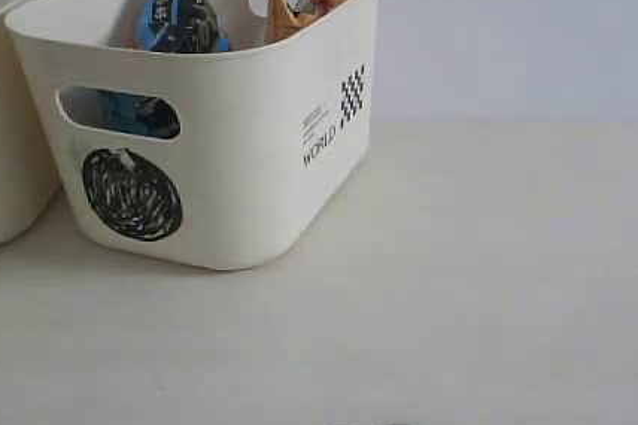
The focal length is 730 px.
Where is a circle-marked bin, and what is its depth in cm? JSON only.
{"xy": [219, 197], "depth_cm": 42.9}
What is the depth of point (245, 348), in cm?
40.9
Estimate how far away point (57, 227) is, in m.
0.513
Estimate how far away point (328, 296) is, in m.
0.449
